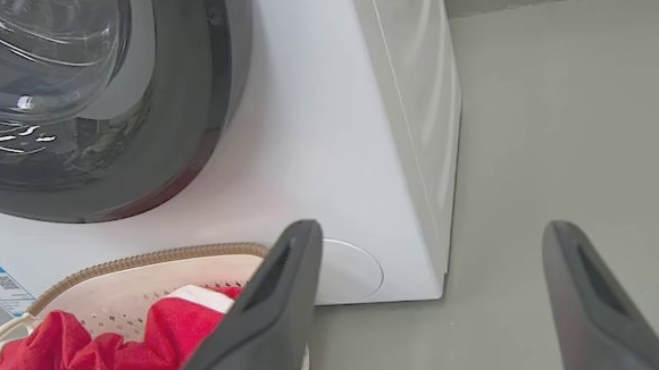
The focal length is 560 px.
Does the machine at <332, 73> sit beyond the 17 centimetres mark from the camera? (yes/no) yes
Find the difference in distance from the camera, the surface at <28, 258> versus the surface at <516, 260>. around 8.7 centimetres
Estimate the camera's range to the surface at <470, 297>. around 55.8 centimetres
